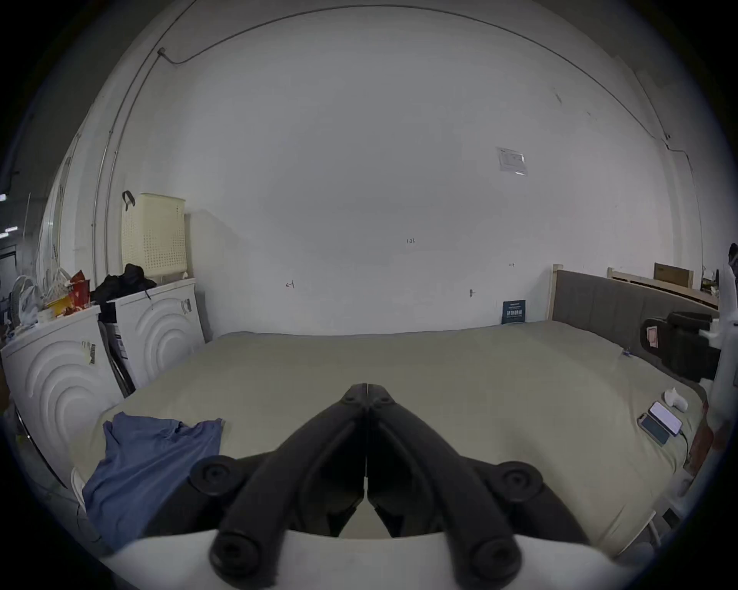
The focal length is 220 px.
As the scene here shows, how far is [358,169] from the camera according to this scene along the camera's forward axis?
1004 millimetres

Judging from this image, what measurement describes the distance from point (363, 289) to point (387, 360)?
43.6cm

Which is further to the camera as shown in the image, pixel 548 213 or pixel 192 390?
pixel 548 213

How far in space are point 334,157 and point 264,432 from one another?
121.1 cm

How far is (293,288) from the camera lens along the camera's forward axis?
1.129 m

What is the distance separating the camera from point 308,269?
43.65 inches

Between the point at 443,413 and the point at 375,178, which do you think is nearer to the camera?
the point at 443,413

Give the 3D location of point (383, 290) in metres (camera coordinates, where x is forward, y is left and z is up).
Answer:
(1.124, -0.070, 0.029)

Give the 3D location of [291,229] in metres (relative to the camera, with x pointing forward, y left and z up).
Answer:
(1.070, 0.409, 0.350)

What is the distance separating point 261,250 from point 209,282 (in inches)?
17.41

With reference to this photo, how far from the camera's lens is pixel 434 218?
1.049m

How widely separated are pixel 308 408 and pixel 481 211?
121.1 cm

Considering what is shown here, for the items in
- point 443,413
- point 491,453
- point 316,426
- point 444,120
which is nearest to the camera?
point 316,426

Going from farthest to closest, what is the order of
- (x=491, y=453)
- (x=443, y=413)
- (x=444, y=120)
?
(x=444, y=120) → (x=443, y=413) → (x=491, y=453)

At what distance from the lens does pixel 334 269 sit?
1.107m

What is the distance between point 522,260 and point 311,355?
1.261 meters

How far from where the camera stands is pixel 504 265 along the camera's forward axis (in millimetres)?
1089

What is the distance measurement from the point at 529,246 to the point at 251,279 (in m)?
1.642

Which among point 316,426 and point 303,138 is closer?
point 316,426

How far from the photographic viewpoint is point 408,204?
103.8 centimetres

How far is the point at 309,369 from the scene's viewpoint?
756mm

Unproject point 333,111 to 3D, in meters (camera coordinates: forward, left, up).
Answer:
(0.929, 0.205, 1.038)

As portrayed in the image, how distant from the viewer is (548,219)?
1.023m
